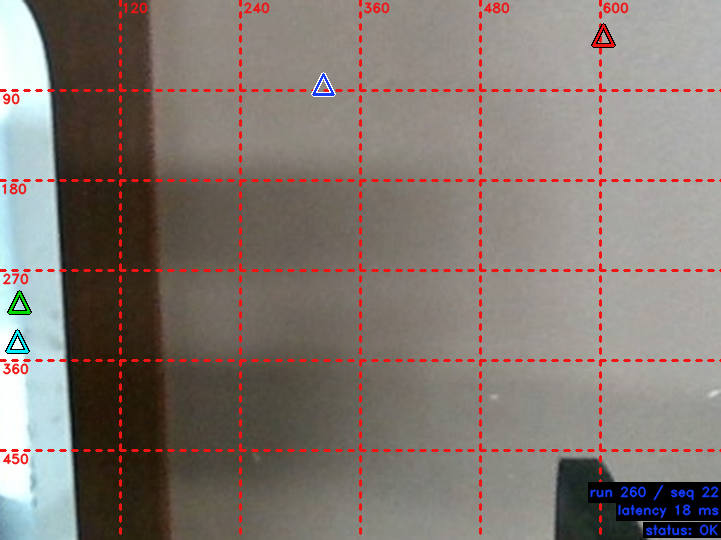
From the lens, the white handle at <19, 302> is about 130 millimeters away.
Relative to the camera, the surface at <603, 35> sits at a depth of 246 millimeters.
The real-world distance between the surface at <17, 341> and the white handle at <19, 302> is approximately 6 millimeters.
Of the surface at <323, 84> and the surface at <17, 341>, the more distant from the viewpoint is the surface at <323, 84>.
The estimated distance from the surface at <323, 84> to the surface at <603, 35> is 83 millimeters.
